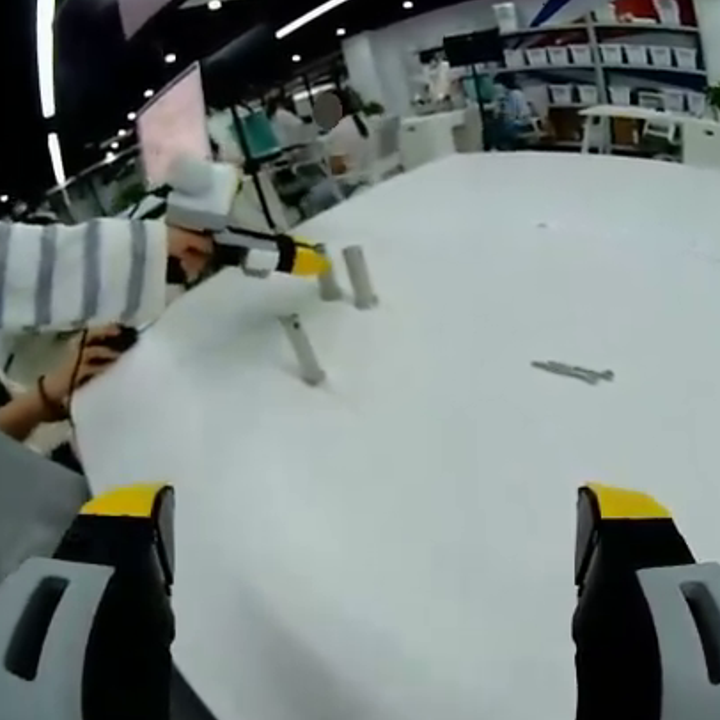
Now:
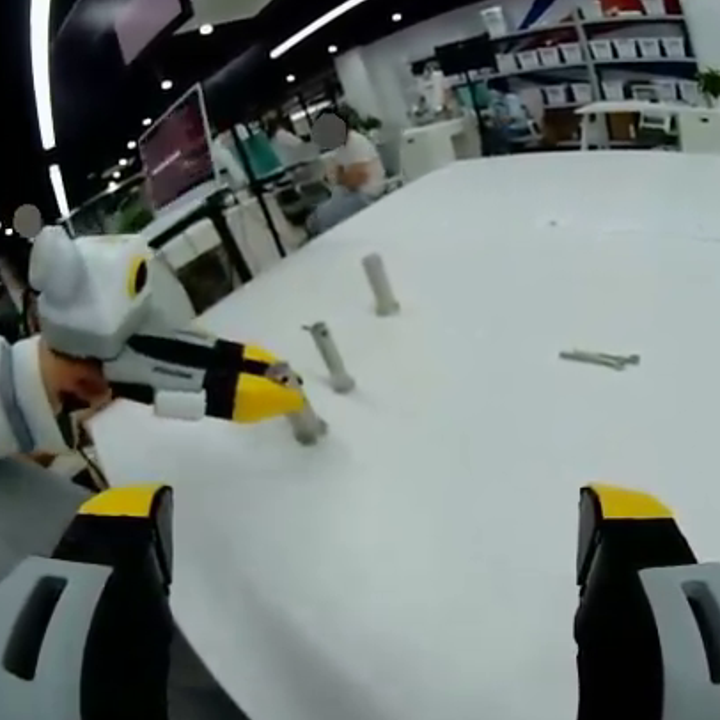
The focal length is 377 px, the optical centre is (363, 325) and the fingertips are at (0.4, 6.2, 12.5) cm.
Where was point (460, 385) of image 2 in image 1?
[431, 387]
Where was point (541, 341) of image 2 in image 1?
[518, 348]
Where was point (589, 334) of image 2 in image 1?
[569, 345]
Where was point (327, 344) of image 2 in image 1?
[298, 336]
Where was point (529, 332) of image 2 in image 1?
[507, 337]
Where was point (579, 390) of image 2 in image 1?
[554, 402]
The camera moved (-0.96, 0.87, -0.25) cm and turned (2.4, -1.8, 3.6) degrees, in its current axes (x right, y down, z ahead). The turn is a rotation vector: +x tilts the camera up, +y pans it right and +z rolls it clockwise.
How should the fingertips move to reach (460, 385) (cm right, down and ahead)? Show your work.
In image 1: (431, 387)
Lens distortion: too large to triangulate
Estimated depth ≈ 26.9 cm
Right of the camera ≈ 7.1 cm
Down from the camera ≈ 4.4 cm
From the fingertips = (right, down, depth) − fingertips = (7.1, 4.4, 26.9) − (0.4, 6.2, 12.5) = (6.7, -1.8, 14.4) cm
Between the fingers? no
